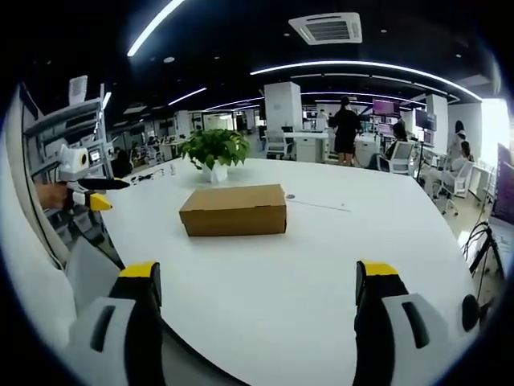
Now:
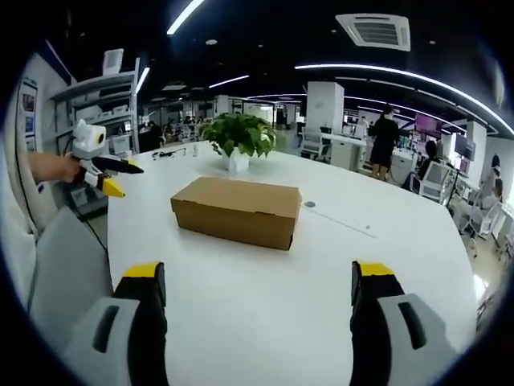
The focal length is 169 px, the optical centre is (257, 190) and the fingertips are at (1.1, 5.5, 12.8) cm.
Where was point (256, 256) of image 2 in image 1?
[259, 244]
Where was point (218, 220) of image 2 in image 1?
[224, 221]
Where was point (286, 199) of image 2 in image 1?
[273, 193]
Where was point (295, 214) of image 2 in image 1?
[285, 203]
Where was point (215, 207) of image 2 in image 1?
[220, 209]
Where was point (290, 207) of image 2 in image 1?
[279, 199]
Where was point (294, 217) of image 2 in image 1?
[285, 205]
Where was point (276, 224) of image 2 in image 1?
[271, 214]
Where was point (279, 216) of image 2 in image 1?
[274, 206]
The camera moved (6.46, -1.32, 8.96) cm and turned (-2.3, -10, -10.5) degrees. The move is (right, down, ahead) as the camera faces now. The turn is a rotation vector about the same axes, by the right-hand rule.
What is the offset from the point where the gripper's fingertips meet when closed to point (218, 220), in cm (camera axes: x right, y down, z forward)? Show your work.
Match in image 1: (224, 221)
Lens distortion: small
Without the rotation = (224, 221) rotated by (2.3, 10, 10.5) degrees = (250, 210)
Shift in x = 250 - 218 = 32 px
Pixels from centre = 250 - 257 = -7 px
Depth = (focal length × move right - pixels from centre × move ahead) / shift = (169 × 6.46 - (-7) × 8.96) / 32 = (1091.74 - (-62.72)) / 32 = 1154.46 / 32 = 36.1 cm
Right of the camera ≈ -8.6 cm
Down from the camera ≈ 6.6 cm
From the fingertips = (right, down, depth) - fingertips = (-8.6, 6.6, 36.1) - (1.1, 5.5, 12.8) = (-9.7, 1.1, 23.3) cm
Would the fingertips close on that exact spot? no
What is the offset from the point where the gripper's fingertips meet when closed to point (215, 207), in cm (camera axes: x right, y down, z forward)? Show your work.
Match in image 1: (220, 209)
Lens distortion: small
Without the rotation = (220, 209) rotated by (2.3, 10, 10.5) degrees = (248, 198)
Shift in x = 248 - 215 = 33 px
Pixels from centre = 248 - 257 = -9 px
Depth = (focal length × move right - pixels from centre × move ahead) / shift = (169 × 6.46 - (-9) × 8.96) / 33 = (1091.74 - (-80.64)) / 33 = 1172.38 / 33 = 35.5 cm
Right of the camera ≈ -9.0 cm
Down from the camera ≈ 3.6 cm
From the fingertips = (right, down, depth) - fingertips = (-9.0, 3.6, 35.5) - (1.1, 5.5, 12.8) = (-10.1, -1.9, 22.7) cm
Would the fingertips close on that exact spot? no
